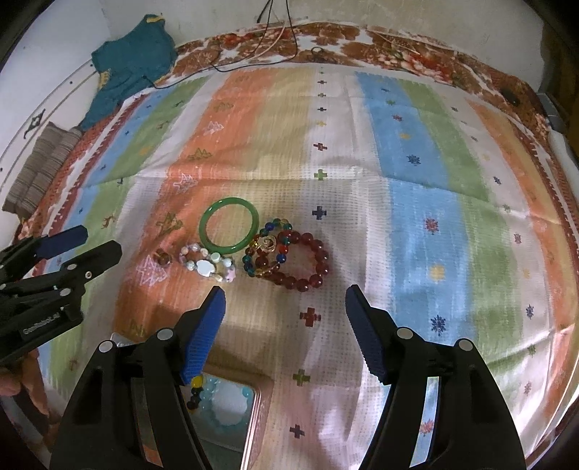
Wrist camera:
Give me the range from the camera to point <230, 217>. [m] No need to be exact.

0.26 m.

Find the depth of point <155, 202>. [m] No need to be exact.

0.28 m.

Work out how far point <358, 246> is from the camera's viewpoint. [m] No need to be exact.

0.23 m.

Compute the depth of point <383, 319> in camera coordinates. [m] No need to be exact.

0.09 m.

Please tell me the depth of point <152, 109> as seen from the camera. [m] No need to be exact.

0.43 m.

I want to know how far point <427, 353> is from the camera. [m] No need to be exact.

0.06 m.

